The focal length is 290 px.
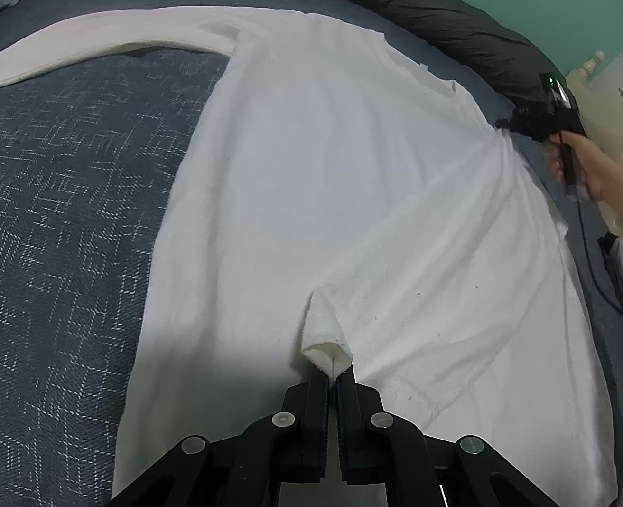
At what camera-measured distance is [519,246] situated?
0.236 m

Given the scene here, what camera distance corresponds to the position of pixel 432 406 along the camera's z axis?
12.9 cm

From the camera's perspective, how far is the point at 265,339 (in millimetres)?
120

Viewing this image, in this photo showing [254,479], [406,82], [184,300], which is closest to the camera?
[254,479]

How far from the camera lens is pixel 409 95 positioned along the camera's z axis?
0.912 feet

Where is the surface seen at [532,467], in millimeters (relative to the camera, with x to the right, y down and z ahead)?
(175, 163, 137)

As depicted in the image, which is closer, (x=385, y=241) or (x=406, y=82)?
(x=385, y=241)

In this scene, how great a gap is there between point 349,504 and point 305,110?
0.764ft

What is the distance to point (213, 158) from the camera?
14.5 cm

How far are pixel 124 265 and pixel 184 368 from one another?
0.174ft

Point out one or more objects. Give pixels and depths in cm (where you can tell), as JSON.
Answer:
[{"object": "blue bed cover", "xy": [44, 244]}, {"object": "long white sleeve", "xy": [68, 45]}, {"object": "white T-shirt", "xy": [329, 173], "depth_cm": 17.3}]

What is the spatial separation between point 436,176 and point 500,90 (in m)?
0.790

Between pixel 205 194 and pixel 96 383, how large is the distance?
3.87 inches

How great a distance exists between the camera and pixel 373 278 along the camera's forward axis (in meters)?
0.153

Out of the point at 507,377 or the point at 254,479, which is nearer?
the point at 254,479

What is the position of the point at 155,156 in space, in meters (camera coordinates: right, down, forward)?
(-0.084, -0.055, 0.139)

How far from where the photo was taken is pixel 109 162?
125 millimetres

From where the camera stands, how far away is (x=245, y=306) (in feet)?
0.404
